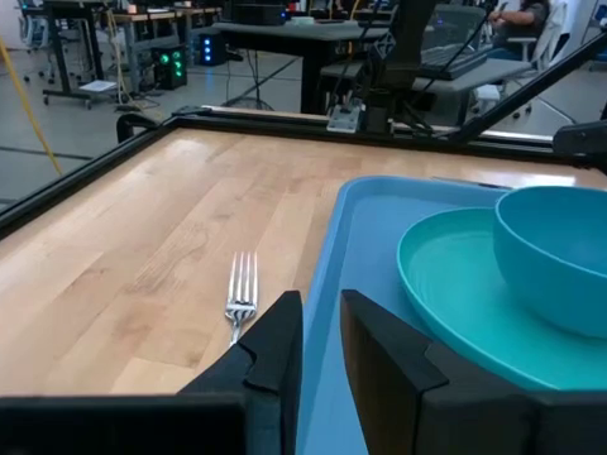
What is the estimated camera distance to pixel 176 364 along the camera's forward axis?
0.927ft

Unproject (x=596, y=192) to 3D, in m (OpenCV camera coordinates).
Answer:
(0.252, -0.030, 0.367)

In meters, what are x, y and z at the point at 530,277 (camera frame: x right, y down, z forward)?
(0.159, 0.035, 0.297)

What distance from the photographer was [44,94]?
4.21 metres

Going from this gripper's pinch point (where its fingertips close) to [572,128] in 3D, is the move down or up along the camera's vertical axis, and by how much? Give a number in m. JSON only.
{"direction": "up", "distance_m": 0.091}

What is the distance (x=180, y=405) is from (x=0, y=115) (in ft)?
16.12

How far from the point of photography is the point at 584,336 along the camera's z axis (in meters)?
0.32

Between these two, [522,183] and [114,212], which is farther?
[522,183]

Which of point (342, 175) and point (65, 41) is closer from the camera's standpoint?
point (342, 175)

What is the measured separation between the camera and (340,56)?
3.790ft

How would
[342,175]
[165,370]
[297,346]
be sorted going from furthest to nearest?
[342,175]
[165,370]
[297,346]

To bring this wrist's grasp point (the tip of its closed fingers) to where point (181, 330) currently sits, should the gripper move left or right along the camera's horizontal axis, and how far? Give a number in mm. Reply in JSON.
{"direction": "left", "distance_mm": 99}

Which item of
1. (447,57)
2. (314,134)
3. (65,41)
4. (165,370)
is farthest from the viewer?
(65,41)

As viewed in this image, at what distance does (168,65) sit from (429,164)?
4407 mm

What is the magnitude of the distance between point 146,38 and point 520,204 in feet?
16.05

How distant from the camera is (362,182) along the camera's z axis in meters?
0.53

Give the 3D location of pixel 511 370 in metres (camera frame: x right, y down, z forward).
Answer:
(0.128, 0.089, 0.259)

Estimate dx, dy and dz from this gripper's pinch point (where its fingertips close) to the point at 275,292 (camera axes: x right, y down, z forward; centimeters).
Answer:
(-2.9, 3.7, 25.0)

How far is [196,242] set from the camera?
429 millimetres

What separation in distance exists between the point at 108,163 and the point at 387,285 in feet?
1.47

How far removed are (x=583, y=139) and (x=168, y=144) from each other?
60.4 cm

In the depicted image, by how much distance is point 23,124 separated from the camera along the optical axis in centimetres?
359.9

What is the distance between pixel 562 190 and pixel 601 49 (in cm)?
37.0

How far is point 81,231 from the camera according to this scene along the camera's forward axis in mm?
436

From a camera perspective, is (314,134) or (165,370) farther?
(314,134)

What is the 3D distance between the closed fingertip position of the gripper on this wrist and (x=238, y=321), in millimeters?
228

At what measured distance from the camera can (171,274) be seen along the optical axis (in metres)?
0.37
